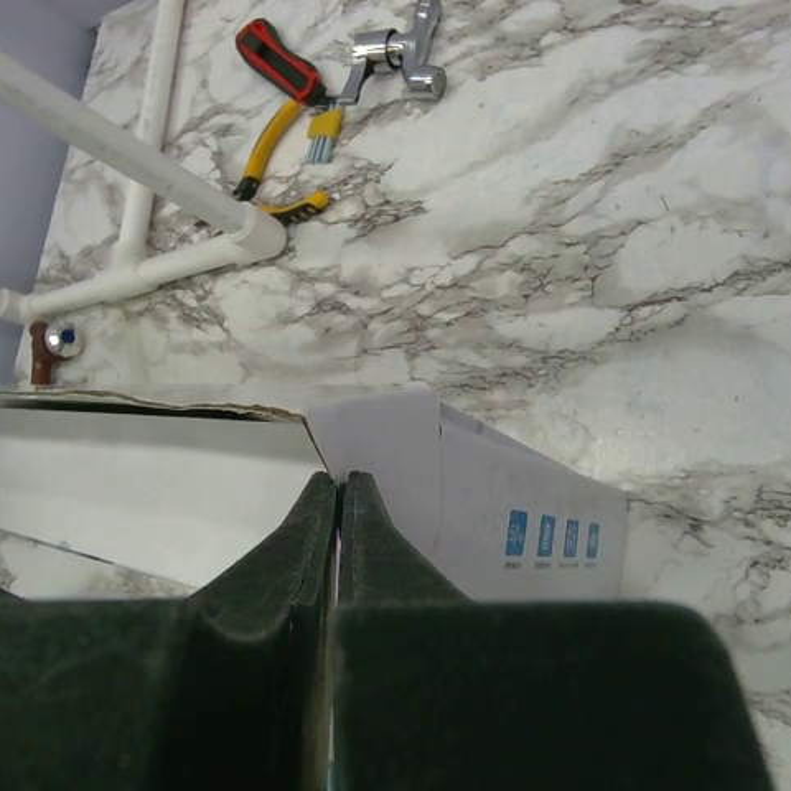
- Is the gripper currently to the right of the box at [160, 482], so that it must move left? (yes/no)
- yes
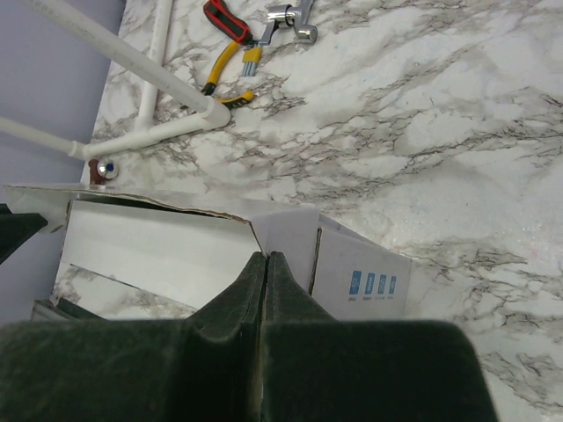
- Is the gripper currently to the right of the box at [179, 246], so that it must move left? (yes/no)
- yes
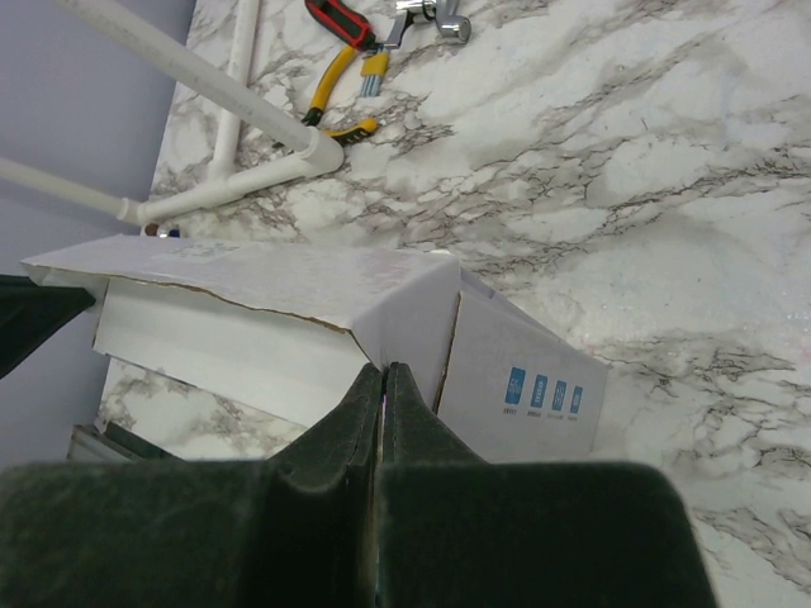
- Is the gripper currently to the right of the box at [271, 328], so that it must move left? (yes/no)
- yes
